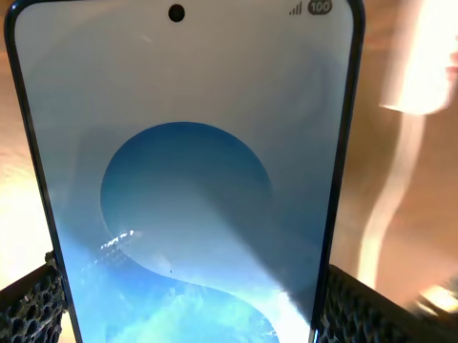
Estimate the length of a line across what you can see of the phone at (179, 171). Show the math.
Actual size ~ 7.8 cm
Endpoints: (36, 171), (342, 171)
Apparent size = 342 - 36 = 306 px
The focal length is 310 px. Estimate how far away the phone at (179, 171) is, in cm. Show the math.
Distance from the camera = focal length * actual size / apparent size = 310 * 7.8 / 306 = 7.9 cm
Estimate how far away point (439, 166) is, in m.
0.419
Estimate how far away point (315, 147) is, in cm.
7.6
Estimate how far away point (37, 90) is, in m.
0.073
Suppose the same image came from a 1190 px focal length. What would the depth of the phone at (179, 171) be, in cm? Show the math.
Distance from the camera = focal length * actual size / apparent size = 1190 * 7.8 / 306 = 30.3 cm
